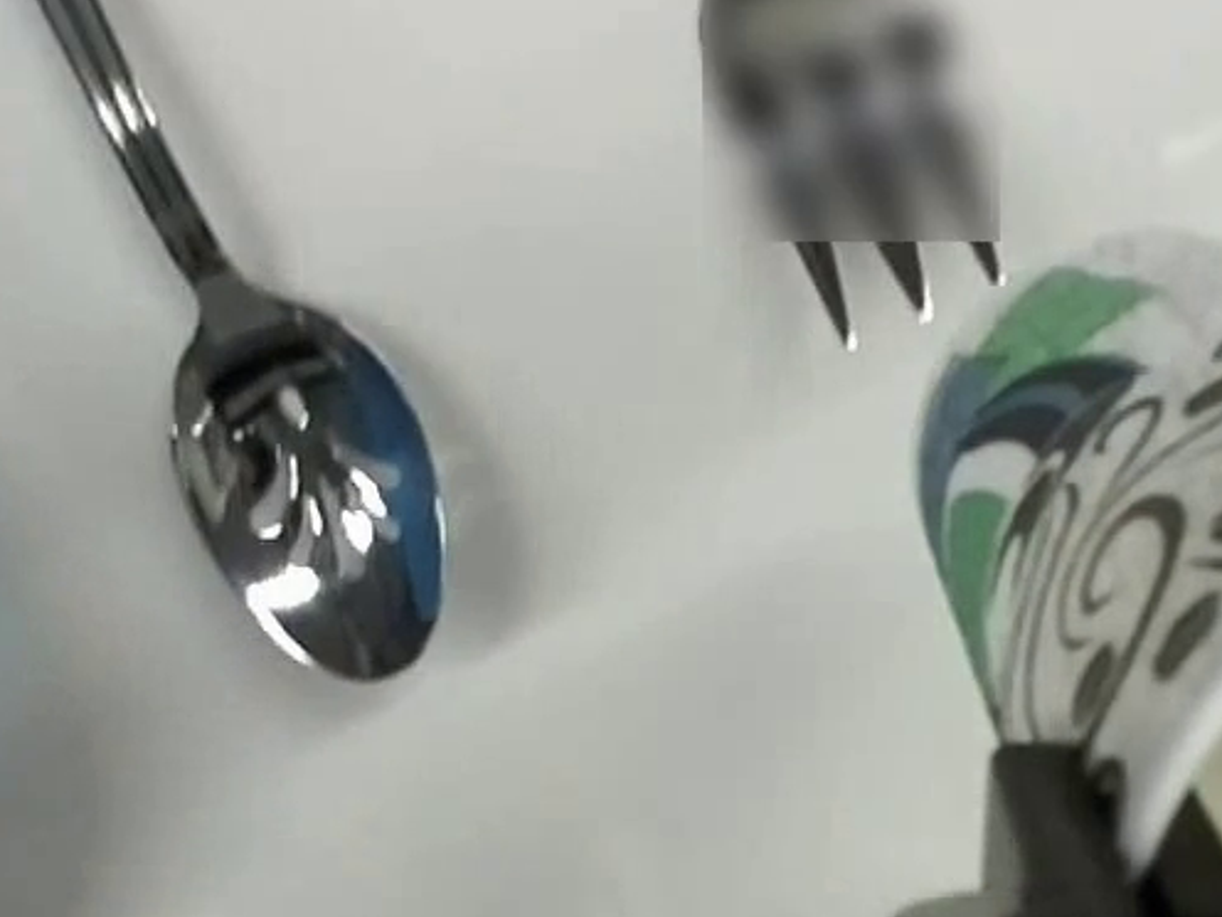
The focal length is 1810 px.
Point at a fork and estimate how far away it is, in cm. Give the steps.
Pixel: (829, 55)
Edge pixels: (719, 107), (941, 25)
Apparent size = √((941 - 719)² + (107 - 25)²) = 237 px
Actual size ≈ 4.3 cm
Distance from the camera = focal length × actual size / apparent size = 1810 × 4.3 / 237 = 32.8 cm
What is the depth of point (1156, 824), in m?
0.148
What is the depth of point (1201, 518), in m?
0.162
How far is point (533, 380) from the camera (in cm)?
35.8
